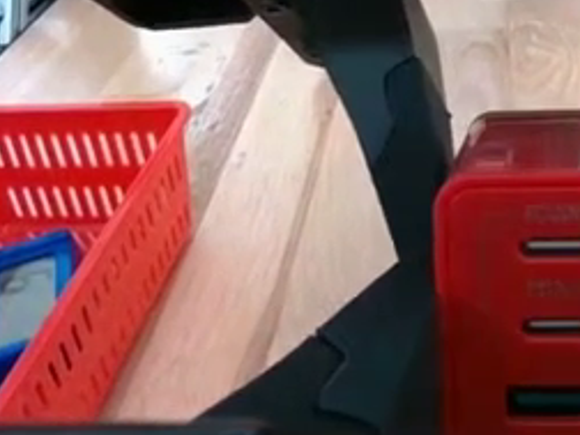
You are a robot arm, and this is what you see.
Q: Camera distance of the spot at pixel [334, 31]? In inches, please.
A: 4.8 inches
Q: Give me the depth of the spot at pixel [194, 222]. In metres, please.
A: 0.347 metres
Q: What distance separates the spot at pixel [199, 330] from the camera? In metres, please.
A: 0.297 metres
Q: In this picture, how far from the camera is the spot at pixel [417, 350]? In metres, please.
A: 0.075 metres
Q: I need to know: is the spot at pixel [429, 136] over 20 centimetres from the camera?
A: No
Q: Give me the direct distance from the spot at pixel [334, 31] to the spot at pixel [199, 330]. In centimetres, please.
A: 19.4 centimetres
